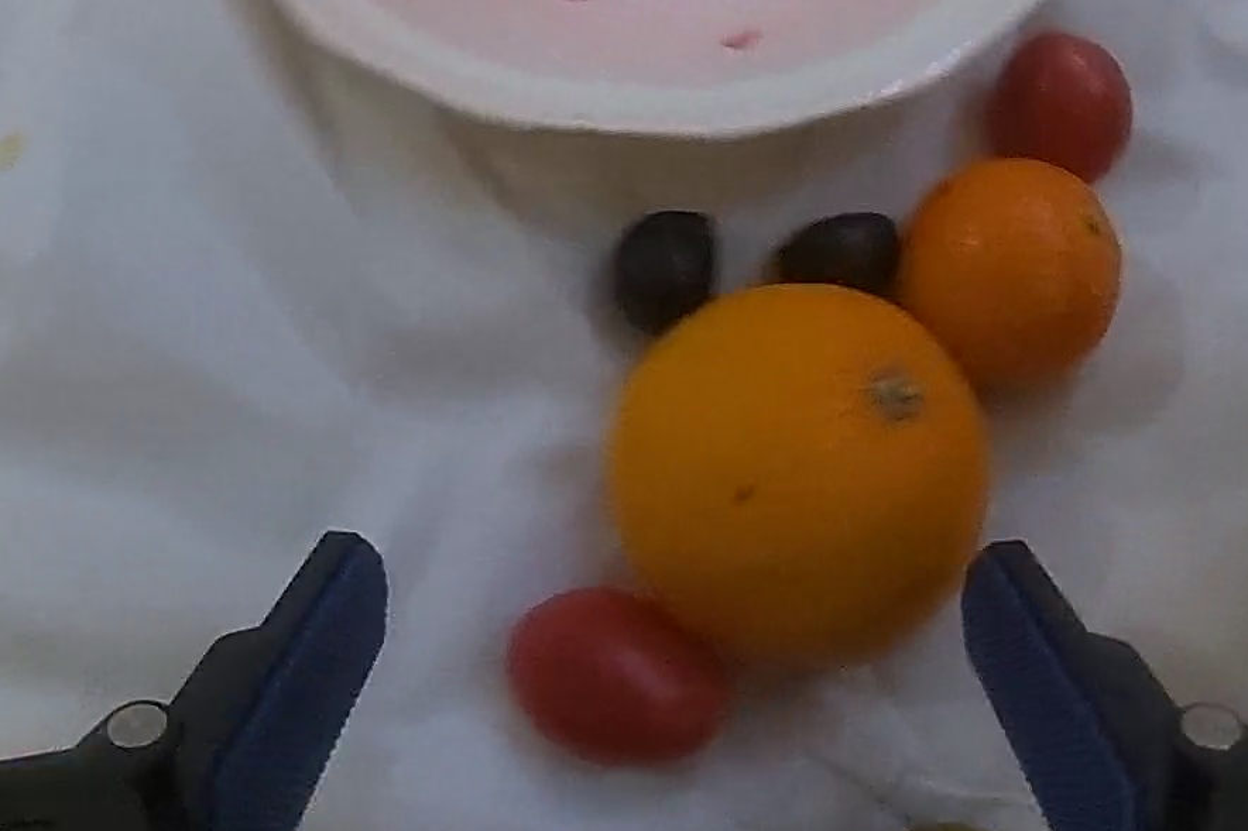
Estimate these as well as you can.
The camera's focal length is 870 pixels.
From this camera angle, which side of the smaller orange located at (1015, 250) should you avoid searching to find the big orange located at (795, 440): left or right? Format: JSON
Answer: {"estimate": "right"}
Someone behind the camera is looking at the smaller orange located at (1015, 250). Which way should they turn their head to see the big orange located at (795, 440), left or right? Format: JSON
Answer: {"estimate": "left"}
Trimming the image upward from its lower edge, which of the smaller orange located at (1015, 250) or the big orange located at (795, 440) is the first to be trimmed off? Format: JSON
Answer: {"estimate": "the big orange"}
